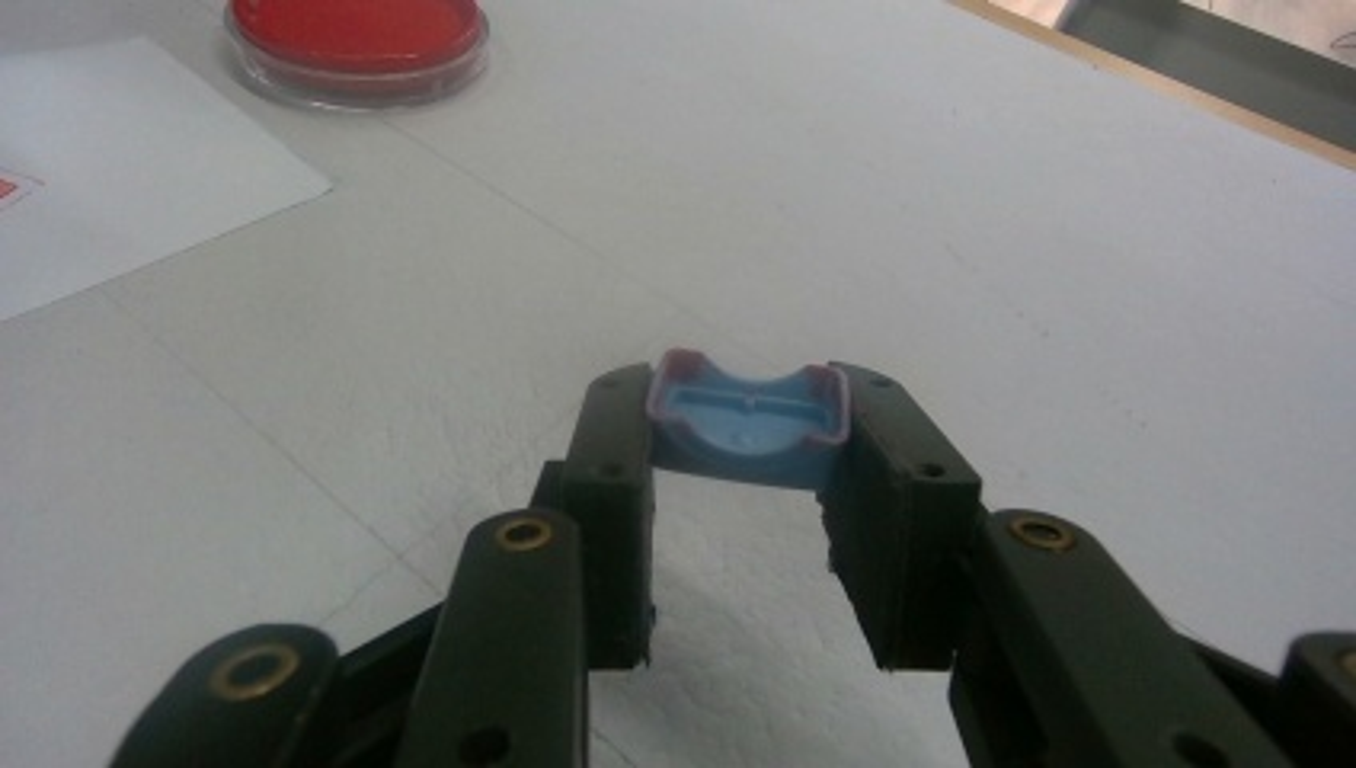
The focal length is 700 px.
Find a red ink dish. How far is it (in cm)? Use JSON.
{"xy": [353, 36], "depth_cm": 21.5}
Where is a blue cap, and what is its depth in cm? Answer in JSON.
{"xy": [753, 420], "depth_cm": 8.1}
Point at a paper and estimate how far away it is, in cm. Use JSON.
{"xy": [113, 164], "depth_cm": 18.0}
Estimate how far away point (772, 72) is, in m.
0.28
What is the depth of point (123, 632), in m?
0.11
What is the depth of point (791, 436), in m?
0.08
